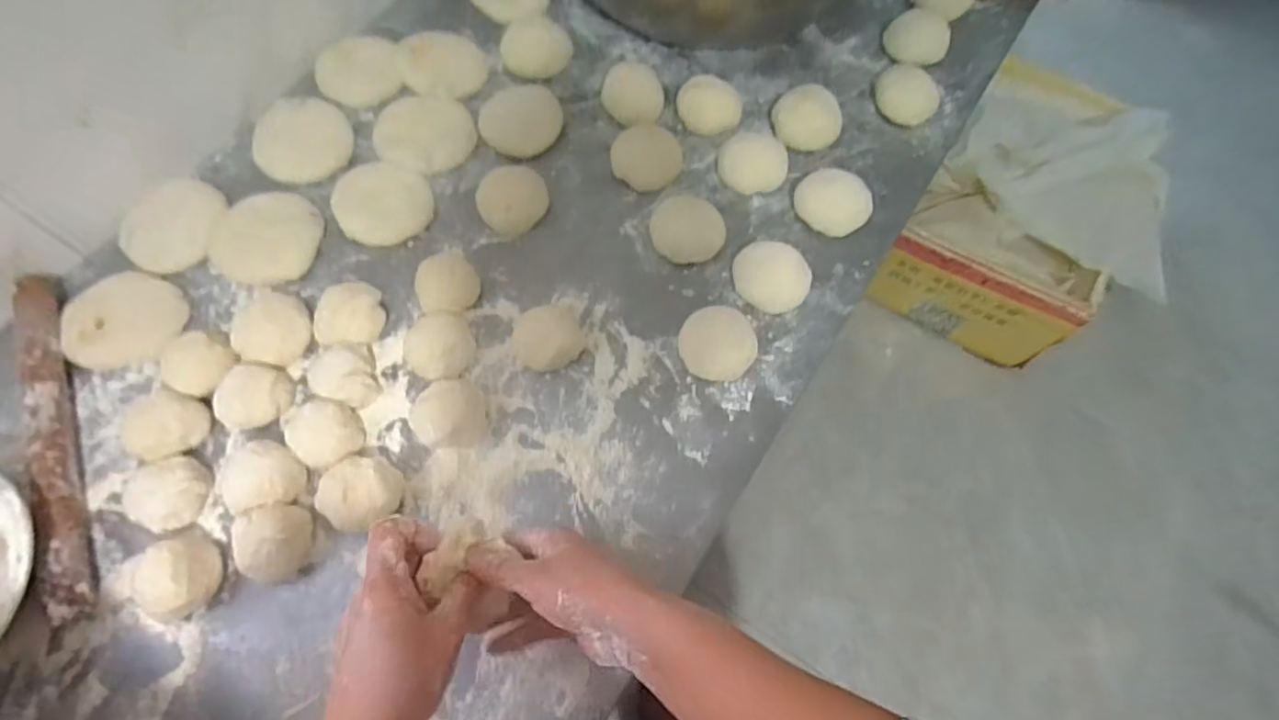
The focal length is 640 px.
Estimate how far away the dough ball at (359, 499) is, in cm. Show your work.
Endpoints: (314, 495), (404, 495)
Physical span ≈ 6.9 cm
Apparent span = 404 - 314 = 90 px
Distance = focal length · physical span / apparent span = 640 · 6.9 / 90 = 49.1 cm
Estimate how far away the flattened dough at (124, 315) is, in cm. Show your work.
Endpoints: (60, 317), (189, 317)
Physical span ≈ 11.0 cm
Apparent span = 189 - 60 = 129 px
Distance = focal length · physical span / apparent span = 640 · 11.0 / 129 = 54.6 cm
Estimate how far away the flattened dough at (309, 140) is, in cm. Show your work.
Endpoints: (251, 142), (354, 142)
Physical span ≈ 10.1 cm
Apparent span = 354 - 251 = 103 px
Distance = focal length · physical span / apparent span = 640 · 10.1 / 103 = 62.8 cm
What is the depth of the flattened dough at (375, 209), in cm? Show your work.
Endpoints: (329, 204), (434, 204)
Physical span ≈ 9.9 cm
Apparent span = 434 - 329 = 105 px
Distance = focal length · physical span / apparent span = 640 · 9.9 / 105 = 60.3 cm
